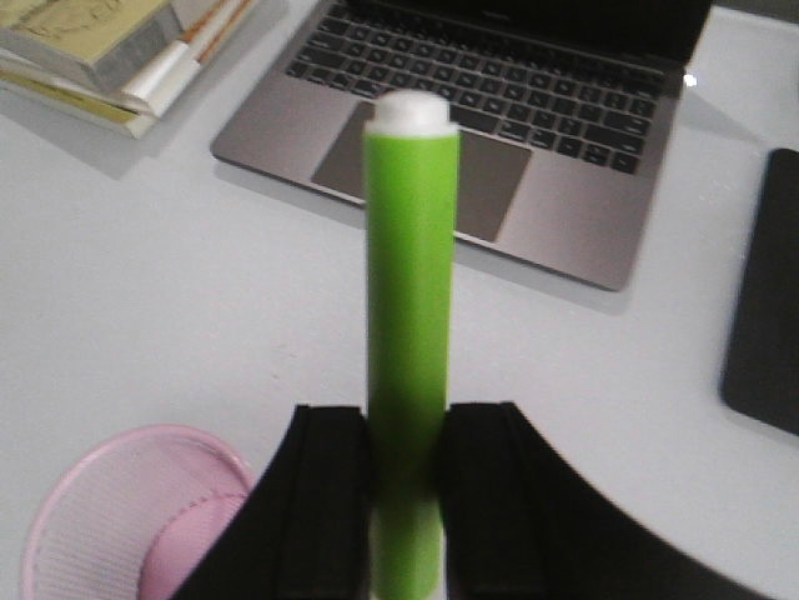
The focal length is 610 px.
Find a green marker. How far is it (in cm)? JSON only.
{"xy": [412, 140], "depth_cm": 8.6}
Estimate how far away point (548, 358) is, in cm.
36.4
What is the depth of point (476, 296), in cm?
38.7
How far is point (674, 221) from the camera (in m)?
0.411
